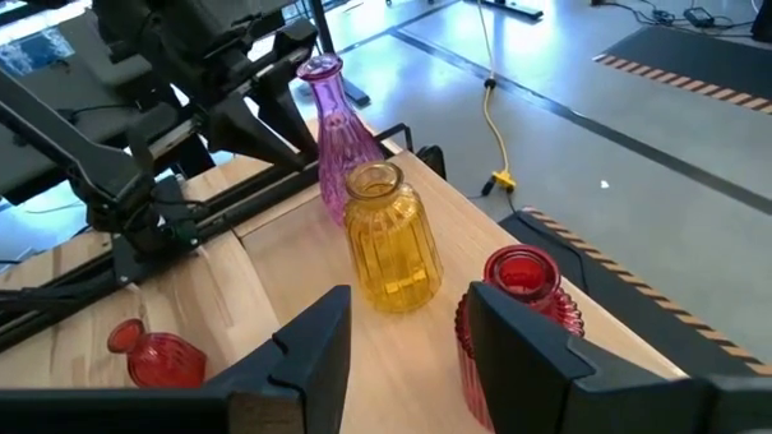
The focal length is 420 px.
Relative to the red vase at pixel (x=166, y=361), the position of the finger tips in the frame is higher.
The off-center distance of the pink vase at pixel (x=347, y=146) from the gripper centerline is 0.03 metres to the left.
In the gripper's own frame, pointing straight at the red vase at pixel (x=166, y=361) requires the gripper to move down.
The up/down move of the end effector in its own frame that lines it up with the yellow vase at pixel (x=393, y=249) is 0.05 metres down.
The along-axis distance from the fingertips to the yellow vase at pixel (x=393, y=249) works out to 0.15 metres.
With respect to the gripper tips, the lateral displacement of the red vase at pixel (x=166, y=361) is 0.22 metres to the left.
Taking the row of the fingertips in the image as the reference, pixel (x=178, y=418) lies below it.
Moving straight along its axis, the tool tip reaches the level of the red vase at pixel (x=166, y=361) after 0.26 metres.
